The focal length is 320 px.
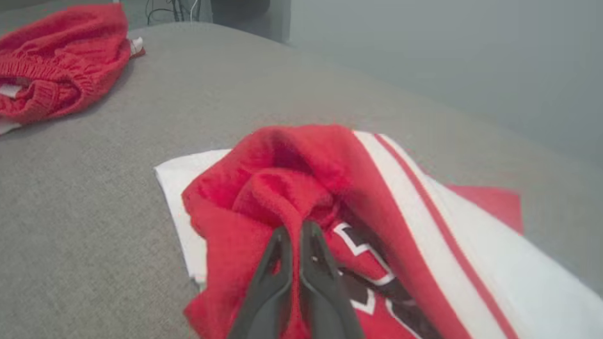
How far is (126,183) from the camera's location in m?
0.221

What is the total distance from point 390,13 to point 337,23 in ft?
0.415

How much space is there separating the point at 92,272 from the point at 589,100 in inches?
26.95

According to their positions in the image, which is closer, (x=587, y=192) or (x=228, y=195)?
(x=228, y=195)

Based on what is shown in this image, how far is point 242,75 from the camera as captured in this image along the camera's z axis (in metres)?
0.365

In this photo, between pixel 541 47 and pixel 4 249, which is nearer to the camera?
pixel 4 249

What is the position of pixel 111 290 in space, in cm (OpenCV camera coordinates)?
(-10.5, 6.7, 16.3)

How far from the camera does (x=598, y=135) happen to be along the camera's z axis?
518mm

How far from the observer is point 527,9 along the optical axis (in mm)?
510

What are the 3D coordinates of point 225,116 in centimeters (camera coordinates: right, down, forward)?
(-7.0, -4.8, 29.3)

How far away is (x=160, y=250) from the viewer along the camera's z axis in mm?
182

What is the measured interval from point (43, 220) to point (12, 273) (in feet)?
0.125

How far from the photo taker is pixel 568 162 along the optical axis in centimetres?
29.0

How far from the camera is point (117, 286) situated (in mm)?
165

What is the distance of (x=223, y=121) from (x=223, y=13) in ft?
4.714

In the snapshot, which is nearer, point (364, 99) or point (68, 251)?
point (68, 251)

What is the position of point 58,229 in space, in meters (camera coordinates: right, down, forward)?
(-0.156, 0.038, 0.192)

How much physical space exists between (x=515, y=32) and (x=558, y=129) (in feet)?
0.592

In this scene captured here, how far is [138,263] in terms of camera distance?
0.576 ft

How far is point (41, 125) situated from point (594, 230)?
44.8 cm

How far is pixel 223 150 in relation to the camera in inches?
9.84

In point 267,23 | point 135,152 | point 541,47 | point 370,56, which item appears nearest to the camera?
point 135,152

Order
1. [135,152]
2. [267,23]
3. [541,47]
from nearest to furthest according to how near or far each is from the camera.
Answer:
[135,152] < [541,47] < [267,23]
